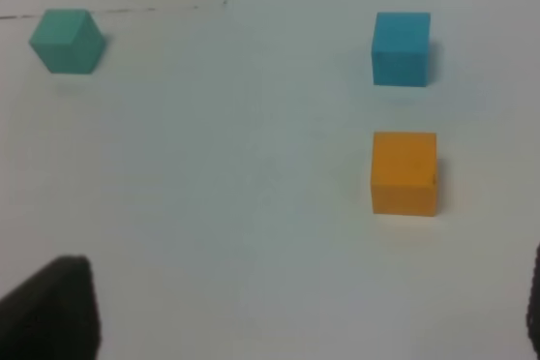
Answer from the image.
1. Estimate the loose sky-blue cube at column 402, row 49's real width, not how big it looks in the image. (Unit: cm)
About 3.9 cm.
2. Who's farther from the camera here, the loose orange cube at column 403, row 172 or the loose sky-blue cube at column 402, row 49?
The loose sky-blue cube.
3. Work out how far the loose teal-green cube at column 67, row 41 is from the camera's viewpoint. (Unit: cm)
About 46.4 cm.
